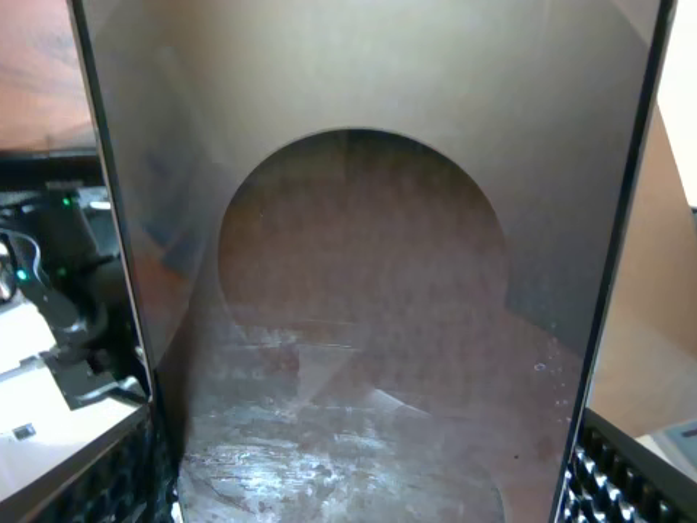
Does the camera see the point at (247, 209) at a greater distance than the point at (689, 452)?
no

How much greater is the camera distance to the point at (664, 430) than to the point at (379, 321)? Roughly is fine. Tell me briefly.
Around 78 cm deeper.

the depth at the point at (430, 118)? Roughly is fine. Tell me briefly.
I'd say 7 cm.

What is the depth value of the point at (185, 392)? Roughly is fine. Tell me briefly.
It's about 9 cm away.

